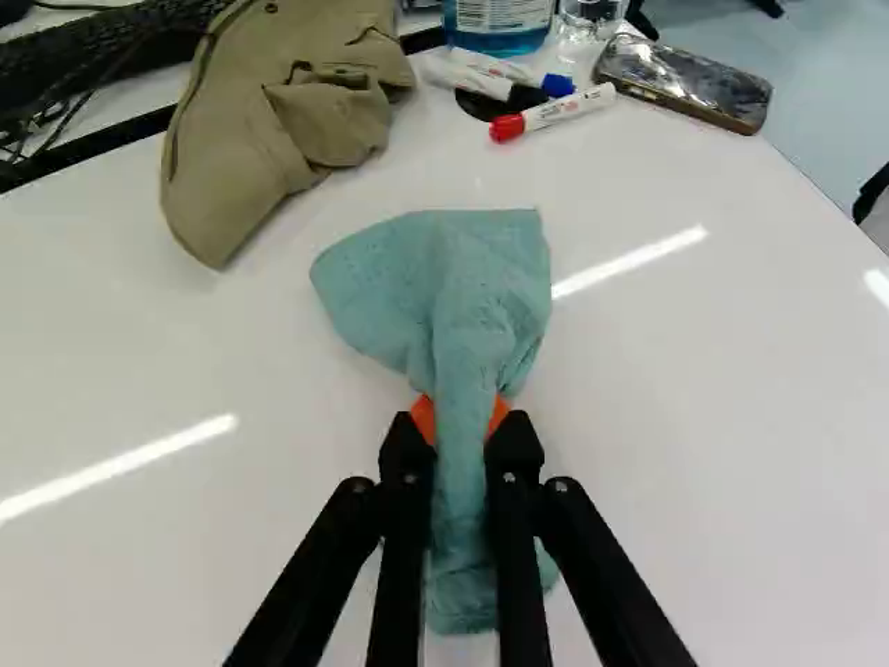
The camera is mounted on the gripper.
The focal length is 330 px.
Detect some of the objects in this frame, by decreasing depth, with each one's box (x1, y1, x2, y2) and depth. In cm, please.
- blue liquid bottle: [442, 0, 553, 57]; 31.0 cm
- smartphone: [593, 33, 772, 135]; 29.7 cm
- blue-capped marker: [450, 47, 575, 97]; 29.4 cm
- red-capped marker: [489, 82, 617, 143]; 28.1 cm

